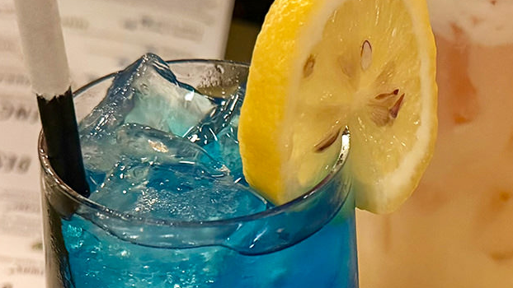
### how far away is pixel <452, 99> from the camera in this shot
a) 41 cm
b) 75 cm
a

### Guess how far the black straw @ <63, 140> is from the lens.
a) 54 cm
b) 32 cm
b

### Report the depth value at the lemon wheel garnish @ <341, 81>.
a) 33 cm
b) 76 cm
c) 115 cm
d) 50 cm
a

